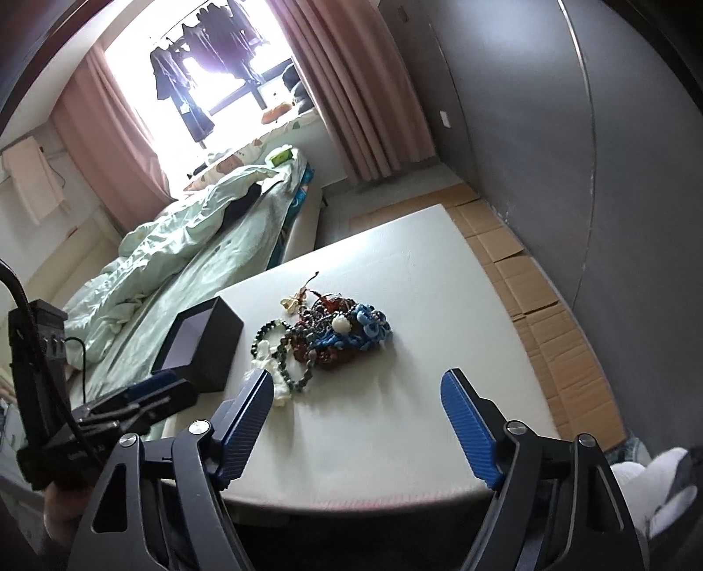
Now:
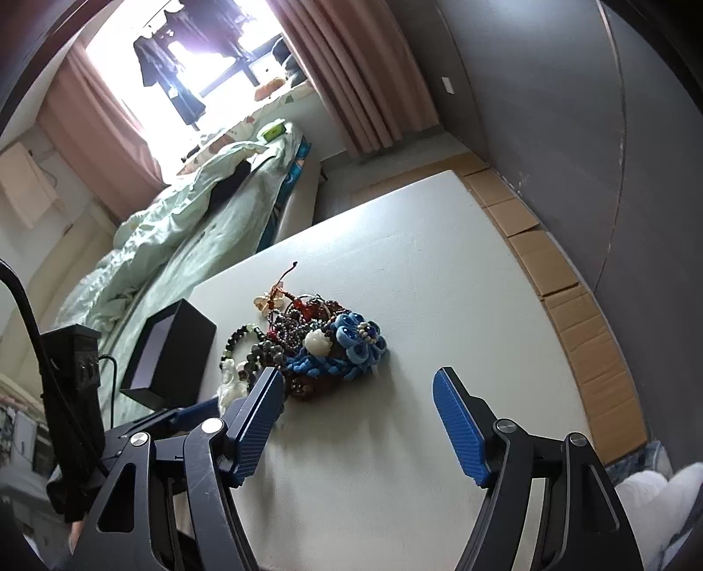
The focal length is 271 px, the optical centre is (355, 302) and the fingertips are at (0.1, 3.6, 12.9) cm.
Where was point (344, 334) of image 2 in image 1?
[363, 316]
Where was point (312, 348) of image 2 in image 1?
[338, 328]
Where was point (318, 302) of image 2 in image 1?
[339, 299]
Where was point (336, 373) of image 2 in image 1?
[355, 344]
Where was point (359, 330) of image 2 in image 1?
[372, 314]
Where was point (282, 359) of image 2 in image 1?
[313, 337]
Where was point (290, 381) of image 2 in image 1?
[318, 353]
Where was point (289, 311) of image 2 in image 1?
[316, 306]
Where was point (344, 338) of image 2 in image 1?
[362, 318]
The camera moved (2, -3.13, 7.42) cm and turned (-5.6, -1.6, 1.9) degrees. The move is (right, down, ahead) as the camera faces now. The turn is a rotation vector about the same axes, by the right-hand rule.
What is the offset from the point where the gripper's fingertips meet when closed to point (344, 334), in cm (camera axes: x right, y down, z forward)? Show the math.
Match in image 1: (363, 316)
Lens distortion: small
Without the rotation = (363, 316) rotated by (5.6, 1.6, -1.9) degrees = (371, 289)
Disparity in y = 289 - 334 = -45 px
Pixels from centre = 289 - 302 = -13 px
Depth = (focal length * move down - pixels from centre * move ahead) / disparity = (271 * (-3.13) - (-13) * 7.42) / (-45) = (-848.23 - (-96.46)) / (-45) = -751.77 / (-45) = 16.7 cm
Right of the camera = (x - centre x) * depth / focal length = (344 - 355) * 16.7 / 271 = -0.7 cm
Down from the camera = (y - centre y) * depth / focal length = (334 - 302) * 16.7 / 271 = 2.0 cm
From the fingertips = (right, down, depth) - fingertips = (-0.7, 2.0, 16.7) - (0.1, 3.6, 12.9) = (-0.8, -1.6, 3.8) cm
Would closing now pinch that exact spot? no
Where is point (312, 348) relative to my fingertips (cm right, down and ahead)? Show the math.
Match in image 1: (338, 328)
Lens distortion: small
Without the rotation = (338, 328) rotated by (5.6, 1.6, -1.9) degrees = (346, 302)
Disparity in y = 302 - 348 = -46 px
Pixels from centre = 302 - 302 = 0 px
Depth = (focal length * move down - pixels from centre * move ahead) / disparity = (271 * (-3.13) - 0 * 7.42) / (-46) = (-848.23 - 0) / (-46) = -848.23 / (-46) = 18.4 cm
Right of the camera = (x - centre x) * depth / focal length = (312 - 355) * 18.4 / 271 = -2.9 cm
Down from the camera = (y - centre y) * depth / focal length = (348 - 302) * 18.4 / 271 = 3.1 cm
From the fingertips = (right, down, depth) - fingertips = (-2.9, 3.1, 18.4) - (0.1, 3.6, 12.9) = (-3.0, -0.5, 5.5) cm
Would closing now pinch that exact spot? no
